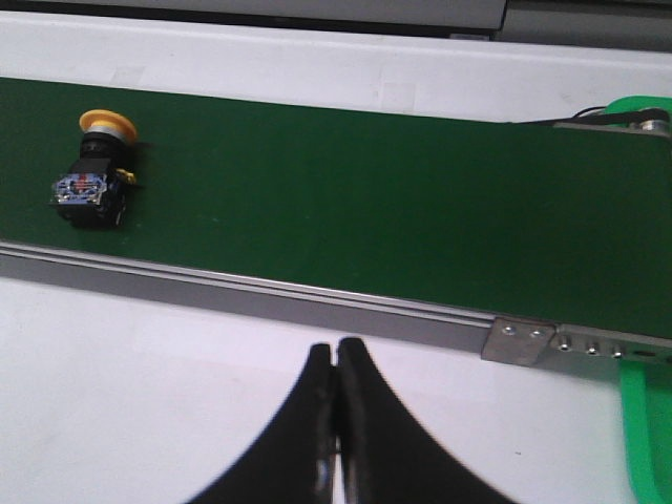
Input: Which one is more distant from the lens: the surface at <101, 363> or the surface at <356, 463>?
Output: the surface at <101, 363>
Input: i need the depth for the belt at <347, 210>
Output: 34.1 cm
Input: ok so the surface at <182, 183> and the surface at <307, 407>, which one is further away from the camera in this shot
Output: the surface at <182, 183>
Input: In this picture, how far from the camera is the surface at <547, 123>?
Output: 37.1 cm
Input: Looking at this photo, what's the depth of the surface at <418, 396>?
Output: 34.5 cm
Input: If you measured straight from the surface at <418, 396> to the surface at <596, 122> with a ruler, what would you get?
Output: 22.7 cm
